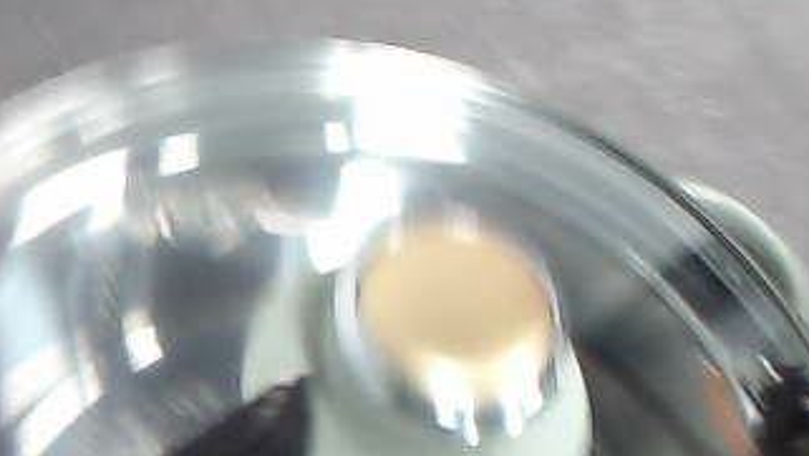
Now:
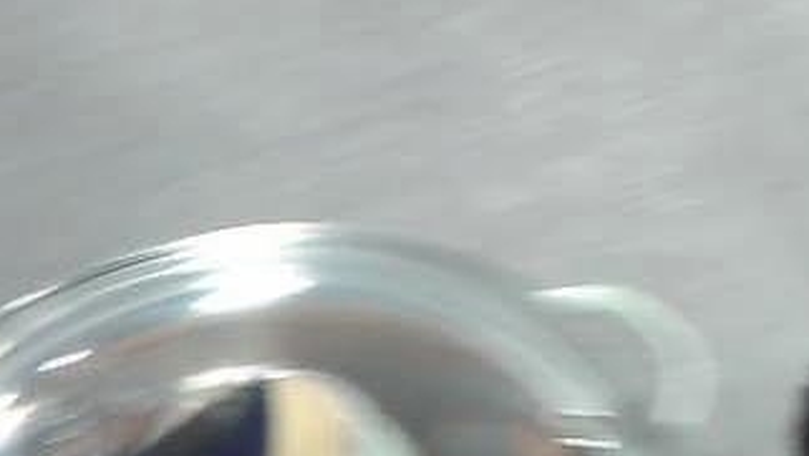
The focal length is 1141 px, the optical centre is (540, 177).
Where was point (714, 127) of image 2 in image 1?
[738, 38]
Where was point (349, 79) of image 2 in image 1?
out of view
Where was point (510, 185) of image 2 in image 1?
[529, 63]
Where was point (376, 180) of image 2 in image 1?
[389, 33]
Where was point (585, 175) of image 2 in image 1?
[608, 66]
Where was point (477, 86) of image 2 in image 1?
out of view
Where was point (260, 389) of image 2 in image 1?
on the gripper
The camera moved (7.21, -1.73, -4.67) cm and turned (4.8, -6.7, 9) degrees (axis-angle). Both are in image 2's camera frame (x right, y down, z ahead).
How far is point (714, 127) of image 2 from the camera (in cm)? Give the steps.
In image 1: (738, 38)
Lens distortion: small
Corrected for the turn = (738, 38) rotated by (-4.8, 6.7, -9) degrees = (859, 91)
Disparity in x = 859 - 714 = 145 px
Pixels from centre = 859 - 540 = 319 px
Depth = (focal length × move right - pixels from centre × move ahead) / disparity = (1141 × 7.21 - 319 × (-4.67)) / 145 = (8226.61 - (-1489.73)) / 145 = 9716.34 / 145 = 67.0 cm
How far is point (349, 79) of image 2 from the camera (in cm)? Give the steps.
In image 1: out of view, so can't triangulate
Depth ≈ 65.7 cm
